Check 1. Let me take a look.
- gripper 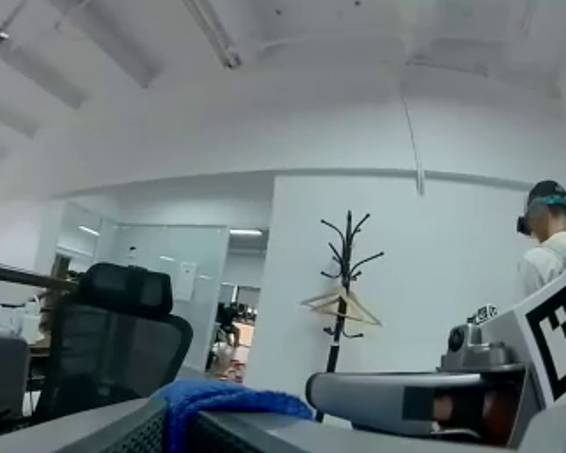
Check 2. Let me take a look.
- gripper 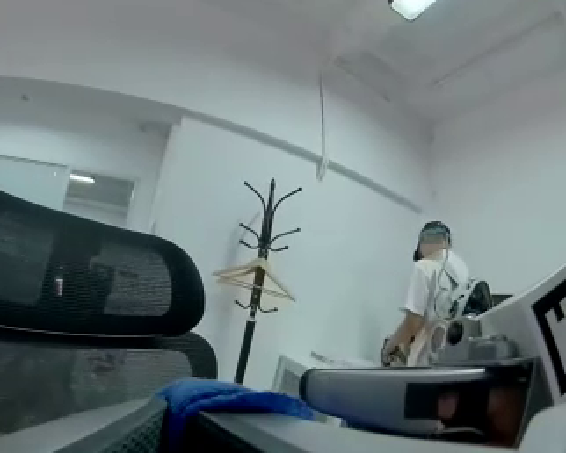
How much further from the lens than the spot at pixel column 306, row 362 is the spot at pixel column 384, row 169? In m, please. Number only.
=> 0.86
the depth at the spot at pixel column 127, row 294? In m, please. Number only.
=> 0.30
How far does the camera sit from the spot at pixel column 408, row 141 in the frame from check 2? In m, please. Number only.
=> 2.74
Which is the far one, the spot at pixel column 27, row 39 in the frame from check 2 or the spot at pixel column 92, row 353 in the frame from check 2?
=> spot at pixel column 27, row 39 in the frame from check 2
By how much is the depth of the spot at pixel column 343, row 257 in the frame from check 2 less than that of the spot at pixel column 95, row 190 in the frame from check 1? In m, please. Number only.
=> 0.59
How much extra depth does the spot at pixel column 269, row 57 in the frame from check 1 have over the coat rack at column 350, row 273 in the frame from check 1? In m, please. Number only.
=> 0.95
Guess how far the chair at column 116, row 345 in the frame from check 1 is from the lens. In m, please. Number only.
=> 0.73
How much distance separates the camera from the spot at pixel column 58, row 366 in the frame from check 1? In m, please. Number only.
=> 0.59
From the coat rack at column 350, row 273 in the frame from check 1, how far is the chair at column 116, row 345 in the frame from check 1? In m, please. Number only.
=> 1.31
